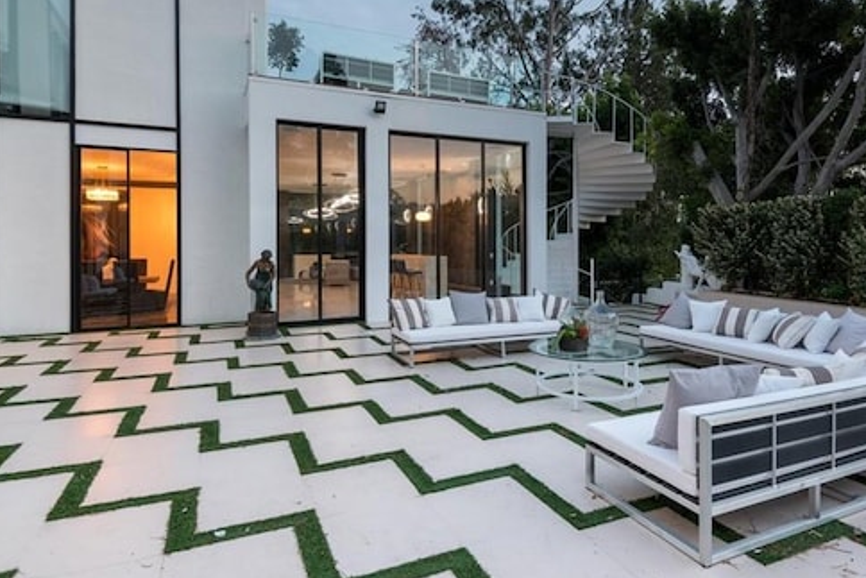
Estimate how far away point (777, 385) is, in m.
2.934
